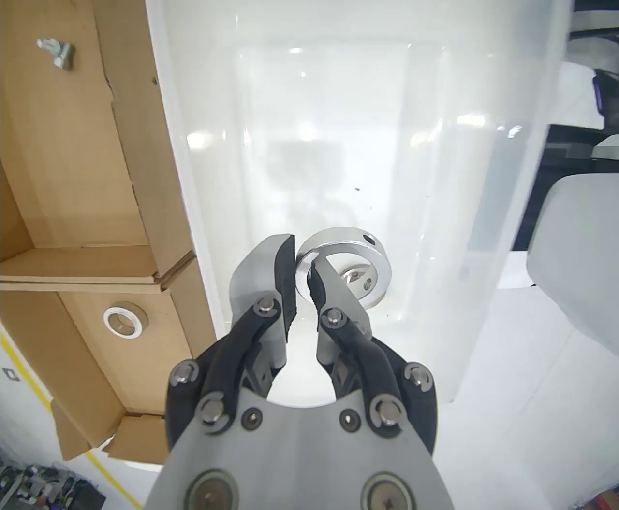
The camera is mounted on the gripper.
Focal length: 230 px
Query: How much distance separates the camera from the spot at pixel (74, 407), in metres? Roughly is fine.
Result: 0.30 metres, roughly.
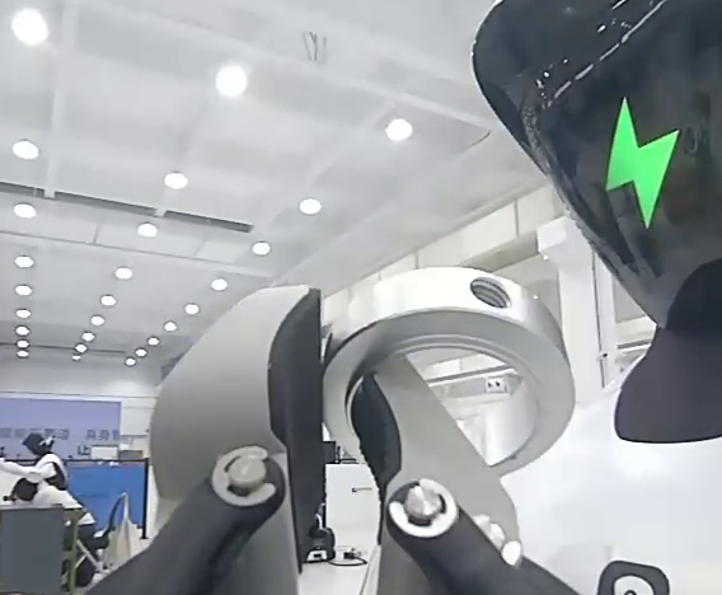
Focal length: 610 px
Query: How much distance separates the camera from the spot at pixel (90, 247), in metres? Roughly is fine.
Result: 7.86 metres, roughly.
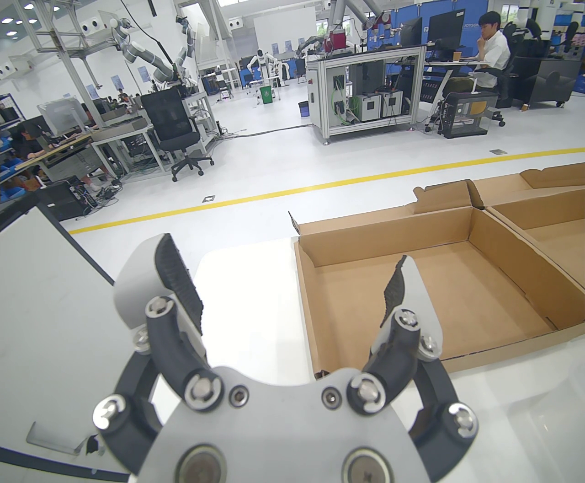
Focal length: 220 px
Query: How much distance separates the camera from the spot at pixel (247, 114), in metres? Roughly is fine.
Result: 4.83 metres, roughly.
